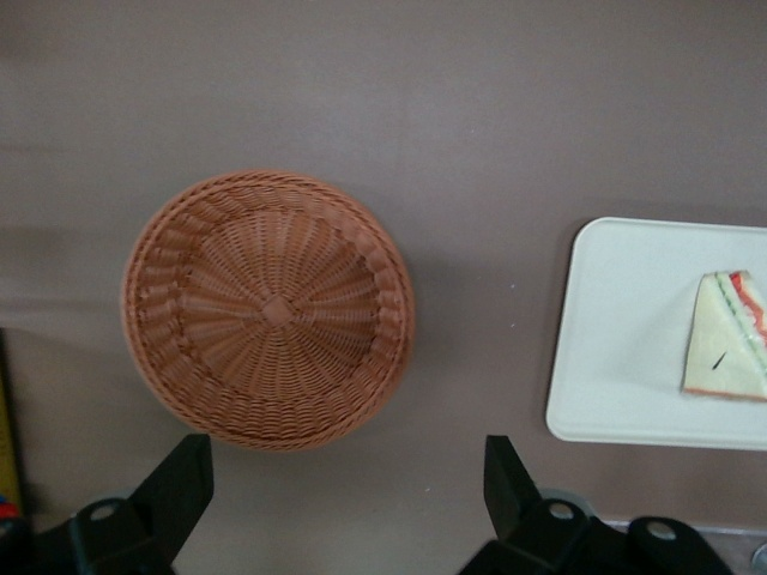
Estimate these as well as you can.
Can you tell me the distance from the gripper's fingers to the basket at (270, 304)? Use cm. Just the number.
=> 36.8
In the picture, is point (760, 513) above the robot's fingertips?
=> no
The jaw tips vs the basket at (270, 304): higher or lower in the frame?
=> lower
